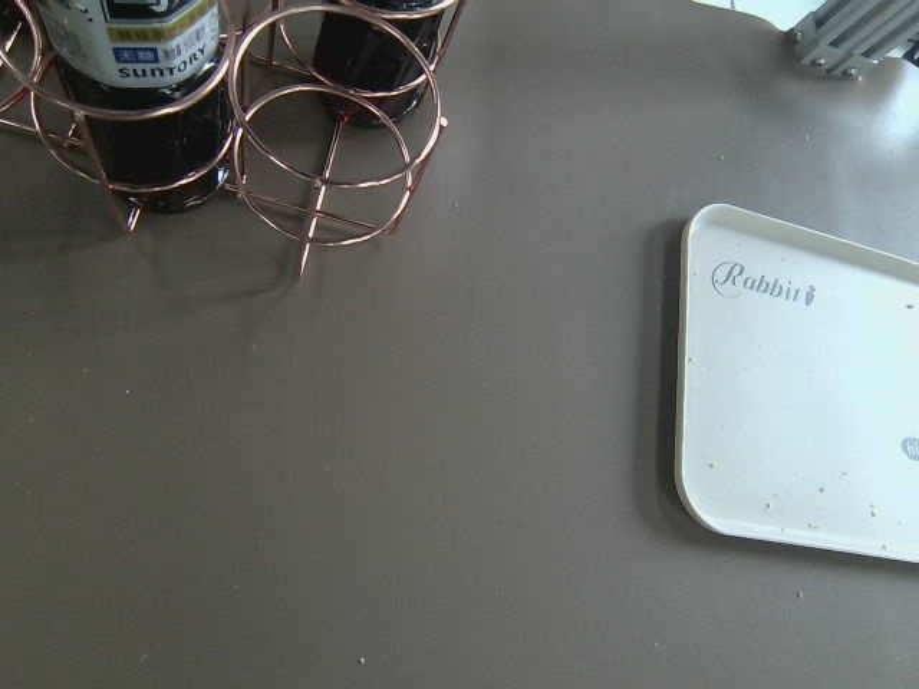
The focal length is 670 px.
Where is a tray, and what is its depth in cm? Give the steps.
Pixel: (799, 381)
Endpoints: (795, 542), (805, 229)
Size in pixels = √((805 − 795)² + (542 − 229)²) = 313 px
Physical size ≈ 21.9 cm
Depth = focal length × physical size / size in pixels = 670 × 21.9 / 313 = 46.9 cm
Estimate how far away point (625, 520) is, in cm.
39.2
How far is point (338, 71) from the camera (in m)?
0.351
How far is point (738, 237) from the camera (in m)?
0.469
